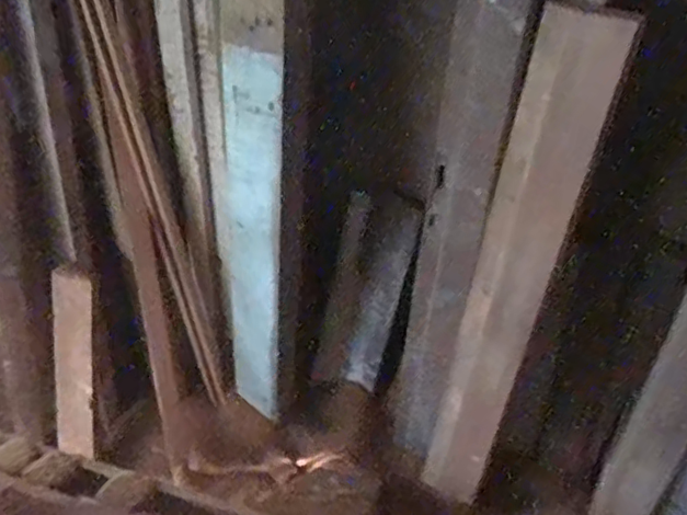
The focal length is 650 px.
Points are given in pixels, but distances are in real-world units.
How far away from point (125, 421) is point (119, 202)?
46.4 centimetres

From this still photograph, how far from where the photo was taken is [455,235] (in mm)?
1064

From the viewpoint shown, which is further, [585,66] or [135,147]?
[135,147]

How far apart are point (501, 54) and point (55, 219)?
0.782m

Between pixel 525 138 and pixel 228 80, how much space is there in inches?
17.68

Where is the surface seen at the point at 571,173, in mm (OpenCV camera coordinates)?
(341, -126, 972)

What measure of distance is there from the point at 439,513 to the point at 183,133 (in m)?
0.919

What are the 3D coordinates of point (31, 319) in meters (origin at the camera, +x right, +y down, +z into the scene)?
(-0.576, 0.114, 1.184)

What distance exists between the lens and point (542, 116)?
902 mm

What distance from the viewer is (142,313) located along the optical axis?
1.233m

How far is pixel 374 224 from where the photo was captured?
1.246 meters

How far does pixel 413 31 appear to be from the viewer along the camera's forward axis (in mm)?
917

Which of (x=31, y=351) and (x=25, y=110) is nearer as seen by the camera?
(x=25, y=110)

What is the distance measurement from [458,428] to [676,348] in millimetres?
412

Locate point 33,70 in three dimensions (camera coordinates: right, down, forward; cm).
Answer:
(-48.0, -28.9, 99.3)

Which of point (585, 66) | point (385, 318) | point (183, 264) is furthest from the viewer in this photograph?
point (385, 318)

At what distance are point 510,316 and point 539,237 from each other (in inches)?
5.95

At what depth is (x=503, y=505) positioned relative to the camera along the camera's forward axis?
127.3cm

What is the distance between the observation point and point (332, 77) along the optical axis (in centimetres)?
110.1

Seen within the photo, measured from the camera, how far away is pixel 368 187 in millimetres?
1198

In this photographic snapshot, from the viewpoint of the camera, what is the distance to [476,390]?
3.886 feet

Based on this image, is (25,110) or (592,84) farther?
(25,110)

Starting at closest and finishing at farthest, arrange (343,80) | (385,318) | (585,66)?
(585,66)
(343,80)
(385,318)
